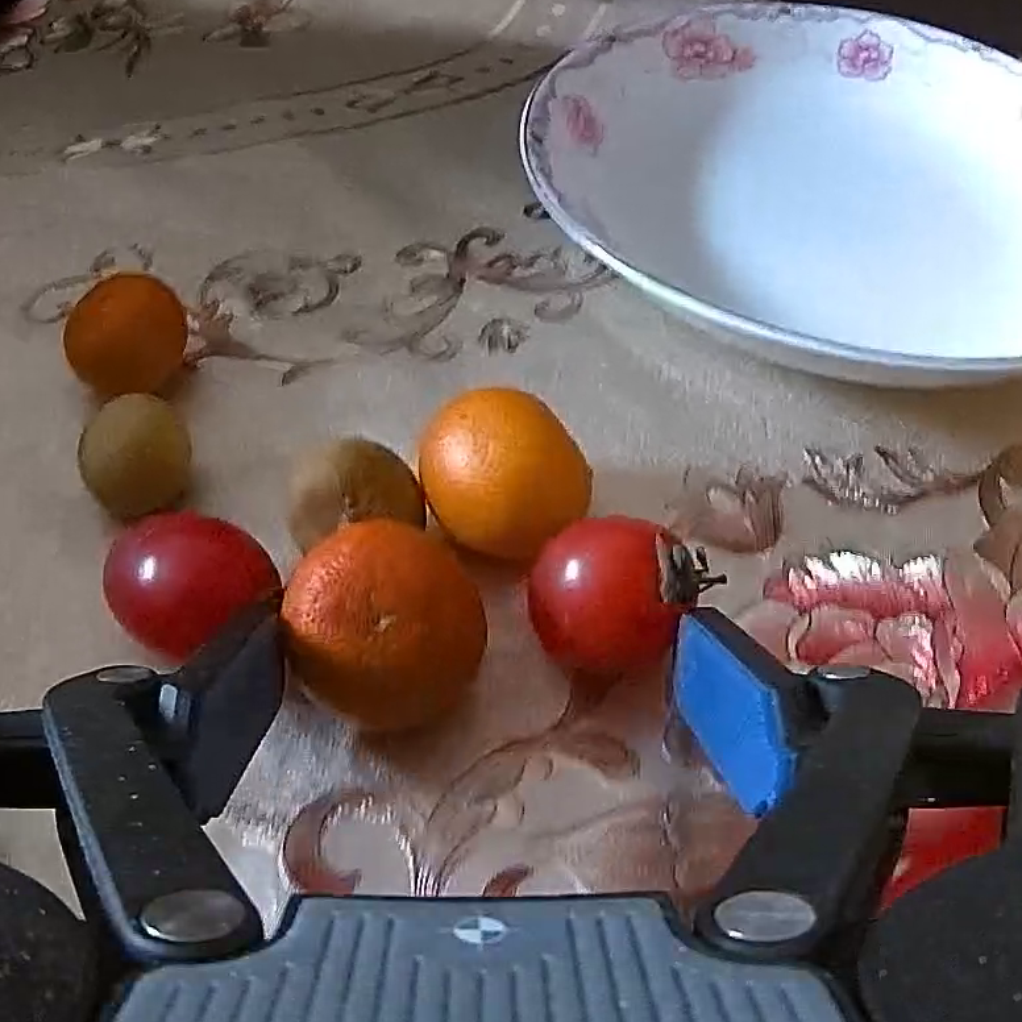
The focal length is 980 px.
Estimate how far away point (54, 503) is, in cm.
20.5
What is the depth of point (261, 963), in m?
0.052
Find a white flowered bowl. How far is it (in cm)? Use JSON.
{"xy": [856, 195], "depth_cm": 27.2}
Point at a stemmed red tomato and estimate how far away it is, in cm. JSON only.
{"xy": [606, 593], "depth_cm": 15.9}
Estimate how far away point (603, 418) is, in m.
0.220
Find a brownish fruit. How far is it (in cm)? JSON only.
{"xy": [356, 485], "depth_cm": 18.4}
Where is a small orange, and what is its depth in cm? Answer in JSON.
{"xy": [125, 333], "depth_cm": 21.6}
